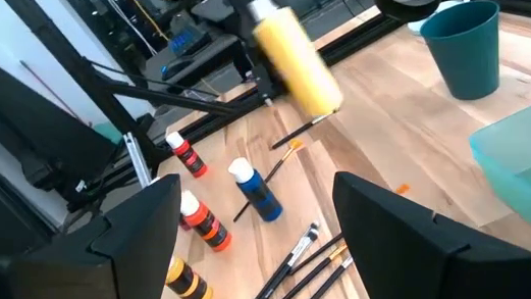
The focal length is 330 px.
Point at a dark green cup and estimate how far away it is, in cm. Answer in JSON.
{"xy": [453, 42], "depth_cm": 38.8}
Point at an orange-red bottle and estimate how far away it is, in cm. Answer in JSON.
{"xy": [201, 219], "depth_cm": 44.5}
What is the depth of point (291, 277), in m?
0.376
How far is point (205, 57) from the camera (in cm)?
111.9
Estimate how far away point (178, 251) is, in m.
0.517
